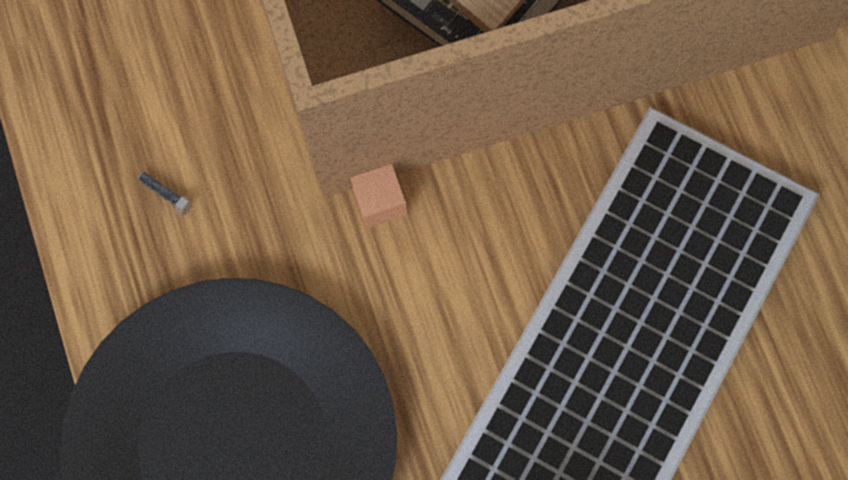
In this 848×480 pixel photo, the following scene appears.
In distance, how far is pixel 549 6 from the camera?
0.924 m

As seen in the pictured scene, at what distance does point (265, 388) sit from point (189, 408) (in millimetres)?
52

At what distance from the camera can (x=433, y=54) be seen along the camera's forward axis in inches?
31.55

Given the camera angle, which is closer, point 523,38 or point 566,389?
point 523,38

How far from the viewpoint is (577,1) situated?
0.990 m

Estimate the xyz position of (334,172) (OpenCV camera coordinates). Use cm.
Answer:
(-6.0, -4.5, 91.4)

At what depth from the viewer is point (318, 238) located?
950 mm

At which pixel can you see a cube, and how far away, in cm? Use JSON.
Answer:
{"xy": [379, 195], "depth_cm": 92.6}

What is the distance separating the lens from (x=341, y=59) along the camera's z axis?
981 mm

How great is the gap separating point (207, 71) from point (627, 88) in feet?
0.978

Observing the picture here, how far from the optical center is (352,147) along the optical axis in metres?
0.880

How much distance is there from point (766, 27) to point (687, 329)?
0.208 metres

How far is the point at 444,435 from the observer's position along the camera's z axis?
35.91 inches

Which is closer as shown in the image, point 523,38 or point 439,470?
point 523,38

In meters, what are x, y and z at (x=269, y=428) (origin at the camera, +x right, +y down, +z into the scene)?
(-0.102, 0.125, 0.911)

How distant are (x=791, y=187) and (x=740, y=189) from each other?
0.035 m

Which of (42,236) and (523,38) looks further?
(42,236)

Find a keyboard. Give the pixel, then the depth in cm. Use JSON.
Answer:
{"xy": [639, 315], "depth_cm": 91.4}

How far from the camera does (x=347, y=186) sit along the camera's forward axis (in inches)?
37.42
